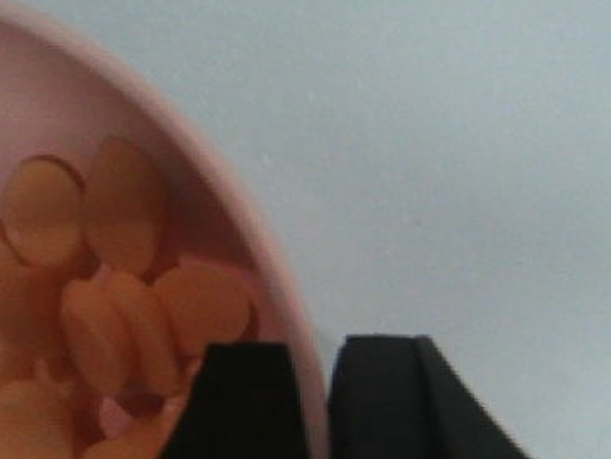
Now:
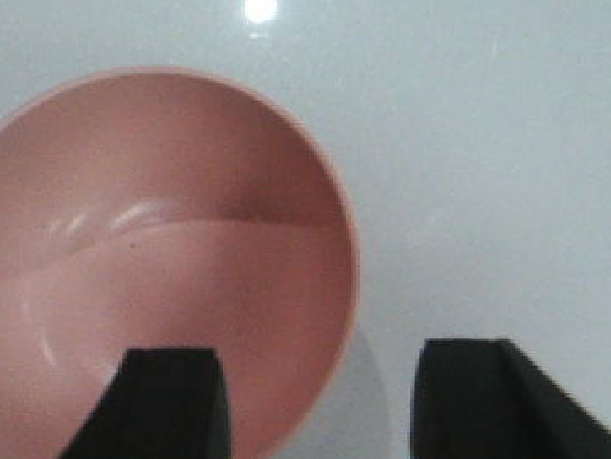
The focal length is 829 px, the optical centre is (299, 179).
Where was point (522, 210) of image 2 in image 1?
out of view
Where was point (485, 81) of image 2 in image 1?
[523, 103]
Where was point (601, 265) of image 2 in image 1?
out of view
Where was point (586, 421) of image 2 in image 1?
on the gripper
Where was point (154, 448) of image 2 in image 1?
on the gripper
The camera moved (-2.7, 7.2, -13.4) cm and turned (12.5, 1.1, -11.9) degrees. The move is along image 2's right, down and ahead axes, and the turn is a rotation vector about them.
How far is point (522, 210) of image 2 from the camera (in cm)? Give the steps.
Match in image 1: out of view, so can't triangulate
Estimated depth ≈ 30.3 cm
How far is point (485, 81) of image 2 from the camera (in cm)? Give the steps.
Match in image 1: (523, 103)
Lens distortion: small
Corrected for the turn = (523, 103) rotated by (-12.5, -1.1, 11.9) degrees = (500, 330)
Parallax in y = 330 - 81 = 249 px
Pixels from centre = 330 - 179 = 151 px
Depth = (focal length * move down - pixels from centre * move ahead) / parallax = (829 * 7.2 - 151 * (-13.4)) / 249 = (5968.8 - (-2023.4)) / 249 = 7992.2 / 249 = 32.1 cm
